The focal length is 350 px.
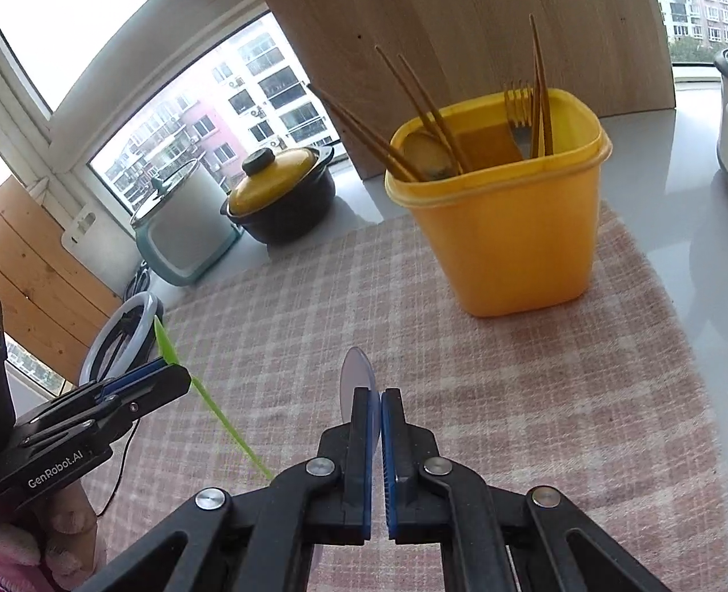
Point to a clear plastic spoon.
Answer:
(356, 372)

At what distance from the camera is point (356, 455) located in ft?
0.276

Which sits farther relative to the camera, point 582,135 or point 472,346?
point 472,346

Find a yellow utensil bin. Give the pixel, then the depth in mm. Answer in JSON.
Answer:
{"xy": [510, 215], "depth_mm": 185}

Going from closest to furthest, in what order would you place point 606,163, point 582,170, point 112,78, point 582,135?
point 582,170 → point 582,135 → point 606,163 → point 112,78

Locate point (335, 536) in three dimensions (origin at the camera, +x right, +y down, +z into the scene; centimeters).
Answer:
(-0.6, 5.2, 6.4)

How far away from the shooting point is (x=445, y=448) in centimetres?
22.8

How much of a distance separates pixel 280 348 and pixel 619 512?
1.126ft

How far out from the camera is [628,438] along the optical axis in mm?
168

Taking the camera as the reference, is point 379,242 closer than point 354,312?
No

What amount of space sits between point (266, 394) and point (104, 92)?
63.7cm

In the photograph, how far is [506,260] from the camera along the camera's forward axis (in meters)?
0.218

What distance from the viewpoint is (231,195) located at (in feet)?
1.602

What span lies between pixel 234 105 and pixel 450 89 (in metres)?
0.401

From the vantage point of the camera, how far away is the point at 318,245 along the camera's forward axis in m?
0.459

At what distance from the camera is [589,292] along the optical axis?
24.8 cm

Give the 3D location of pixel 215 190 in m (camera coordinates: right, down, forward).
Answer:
(-0.259, -0.185, 0.554)

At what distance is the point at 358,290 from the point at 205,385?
21.8cm

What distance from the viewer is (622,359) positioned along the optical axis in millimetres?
203
